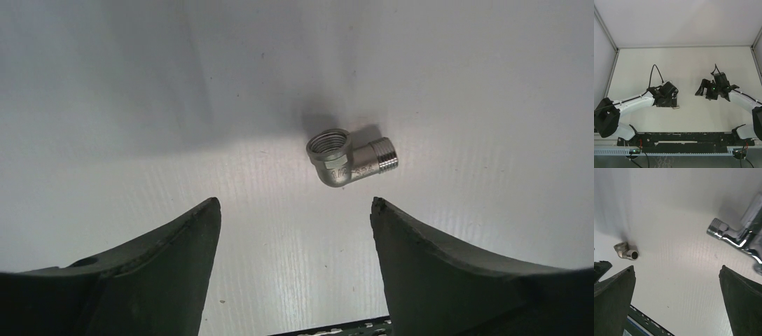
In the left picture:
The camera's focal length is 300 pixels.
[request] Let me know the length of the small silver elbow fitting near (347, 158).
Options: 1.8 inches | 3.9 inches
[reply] 1.8 inches
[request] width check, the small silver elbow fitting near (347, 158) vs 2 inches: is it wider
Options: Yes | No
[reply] No
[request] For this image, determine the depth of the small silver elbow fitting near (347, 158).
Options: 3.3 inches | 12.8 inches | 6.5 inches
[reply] 6.5 inches
